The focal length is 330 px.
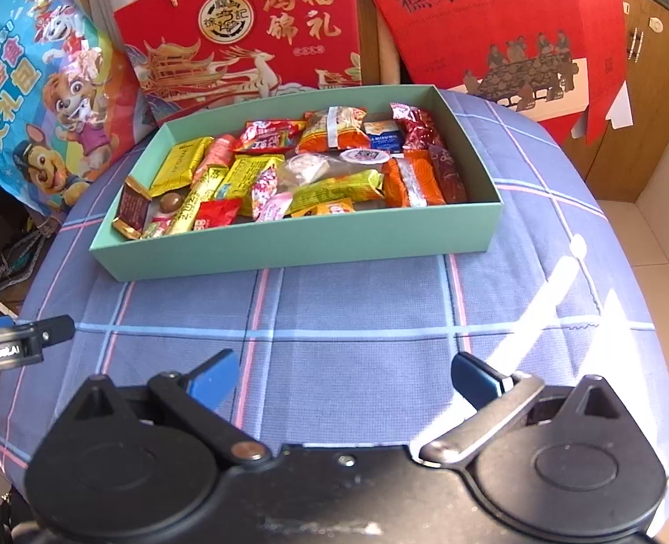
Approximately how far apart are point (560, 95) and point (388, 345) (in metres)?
0.591

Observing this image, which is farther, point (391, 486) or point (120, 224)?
point (120, 224)

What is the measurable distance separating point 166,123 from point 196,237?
0.266 m

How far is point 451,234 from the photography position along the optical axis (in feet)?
0.834

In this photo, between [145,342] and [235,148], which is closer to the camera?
[145,342]

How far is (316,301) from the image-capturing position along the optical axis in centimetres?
26.5

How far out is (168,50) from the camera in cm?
32.5

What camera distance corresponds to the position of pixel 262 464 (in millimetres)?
51

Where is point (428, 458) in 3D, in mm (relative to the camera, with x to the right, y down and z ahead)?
(18, 35, 53)

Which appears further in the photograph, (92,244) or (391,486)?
(92,244)

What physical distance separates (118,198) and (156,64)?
209mm

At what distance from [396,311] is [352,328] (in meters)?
0.037

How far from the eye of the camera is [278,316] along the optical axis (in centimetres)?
26.1

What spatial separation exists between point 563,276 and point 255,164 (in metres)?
0.336

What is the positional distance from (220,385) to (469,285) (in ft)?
0.706

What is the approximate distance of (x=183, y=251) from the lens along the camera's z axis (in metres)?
0.264

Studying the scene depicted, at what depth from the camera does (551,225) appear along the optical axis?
11.37 inches

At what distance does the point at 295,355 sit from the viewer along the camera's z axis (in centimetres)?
24.0

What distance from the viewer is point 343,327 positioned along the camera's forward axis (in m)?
0.249

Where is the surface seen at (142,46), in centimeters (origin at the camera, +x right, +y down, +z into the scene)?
(-26.5, -30.8, 31.2)

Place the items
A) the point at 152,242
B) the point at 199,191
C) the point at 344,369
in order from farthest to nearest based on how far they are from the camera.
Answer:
1. the point at 199,191
2. the point at 152,242
3. the point at 344,369

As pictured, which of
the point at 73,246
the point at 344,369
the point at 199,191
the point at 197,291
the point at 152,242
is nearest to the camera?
the point at 344,369

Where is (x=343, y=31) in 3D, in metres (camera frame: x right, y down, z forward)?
(0.008, -0.291, 0.321)
